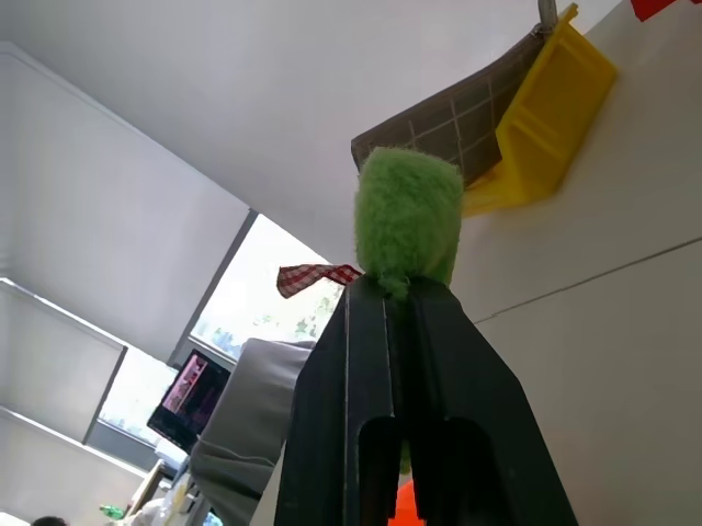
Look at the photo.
(1) Estimate the distance from the camera to point (403, 306).
Solution: About 8.5 cm.
(2) Between point (397, 251) and point (614, 89), which is nearer the lens?
Solution: Point (397, 251).
(3) Quick one: point (532, 309) or point (446, 244), which is farther out from the camera?
Solution: Point (532, 309).
